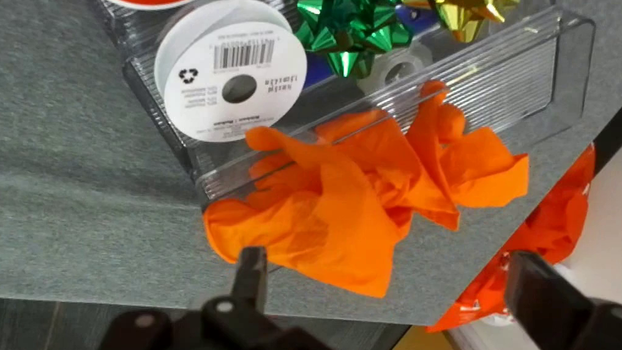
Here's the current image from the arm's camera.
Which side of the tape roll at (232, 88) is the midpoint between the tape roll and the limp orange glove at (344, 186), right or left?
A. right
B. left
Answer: A
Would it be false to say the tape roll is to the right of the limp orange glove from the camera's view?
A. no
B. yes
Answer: B
